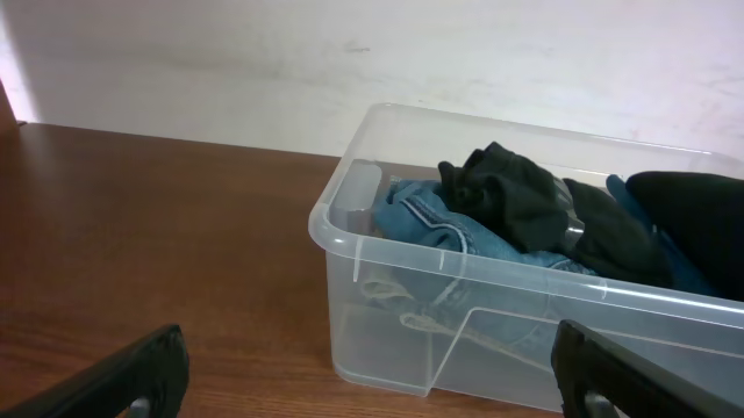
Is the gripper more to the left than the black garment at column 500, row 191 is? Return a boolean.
True
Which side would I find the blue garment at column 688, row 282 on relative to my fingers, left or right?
right
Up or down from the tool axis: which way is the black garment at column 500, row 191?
down
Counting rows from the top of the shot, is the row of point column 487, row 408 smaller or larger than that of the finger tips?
Larger
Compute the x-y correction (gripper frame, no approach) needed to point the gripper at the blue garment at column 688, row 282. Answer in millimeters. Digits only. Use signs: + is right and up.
213, -82
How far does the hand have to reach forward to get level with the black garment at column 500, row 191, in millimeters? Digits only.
163
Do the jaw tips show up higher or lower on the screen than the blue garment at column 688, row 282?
Lower
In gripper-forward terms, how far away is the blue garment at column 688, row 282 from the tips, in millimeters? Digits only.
134
